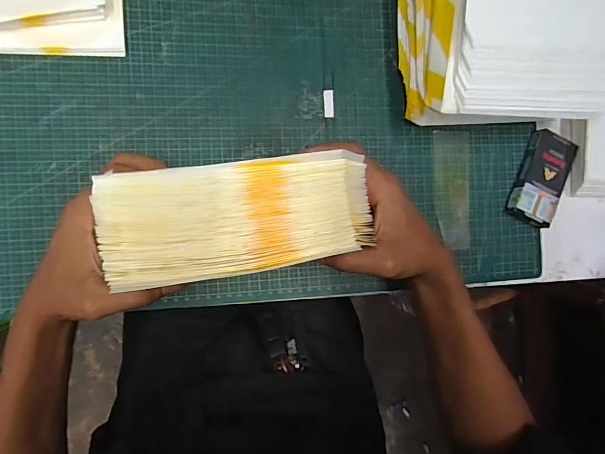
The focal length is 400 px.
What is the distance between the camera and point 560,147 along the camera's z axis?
45.1cm

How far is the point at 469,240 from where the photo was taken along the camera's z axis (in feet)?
1.455

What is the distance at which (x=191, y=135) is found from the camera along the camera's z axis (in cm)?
38.0

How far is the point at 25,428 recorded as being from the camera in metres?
0.306

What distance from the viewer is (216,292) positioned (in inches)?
15.20

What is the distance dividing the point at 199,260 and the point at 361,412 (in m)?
0.334

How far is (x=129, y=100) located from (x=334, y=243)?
0.779 ft

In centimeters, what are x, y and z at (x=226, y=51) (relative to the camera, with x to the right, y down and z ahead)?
(-7.5, -17.0, 38.9)

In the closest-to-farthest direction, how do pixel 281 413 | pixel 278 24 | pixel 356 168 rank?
pixel 356 168, pixel 278 24, pixel 281 413

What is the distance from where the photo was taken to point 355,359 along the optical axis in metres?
0.549

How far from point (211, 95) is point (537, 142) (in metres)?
0.351

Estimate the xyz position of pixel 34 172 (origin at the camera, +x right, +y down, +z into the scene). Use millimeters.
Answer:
(-239, -48, 348)

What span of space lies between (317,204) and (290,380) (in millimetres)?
257

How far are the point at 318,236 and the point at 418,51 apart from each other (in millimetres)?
218

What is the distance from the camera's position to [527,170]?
1.484 feet

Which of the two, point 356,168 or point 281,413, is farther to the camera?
point 281,413

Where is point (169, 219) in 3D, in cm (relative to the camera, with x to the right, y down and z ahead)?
(-9.1, -0.5, 27.1)

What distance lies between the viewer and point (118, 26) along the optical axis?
36.0cm

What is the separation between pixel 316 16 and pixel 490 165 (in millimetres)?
244

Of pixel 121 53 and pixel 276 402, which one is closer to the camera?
pixel 121 53

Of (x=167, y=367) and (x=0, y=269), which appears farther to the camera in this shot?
(x=167, y=367)

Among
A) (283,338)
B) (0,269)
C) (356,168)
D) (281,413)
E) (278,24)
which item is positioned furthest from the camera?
(283,338)

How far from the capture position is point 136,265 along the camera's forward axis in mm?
265
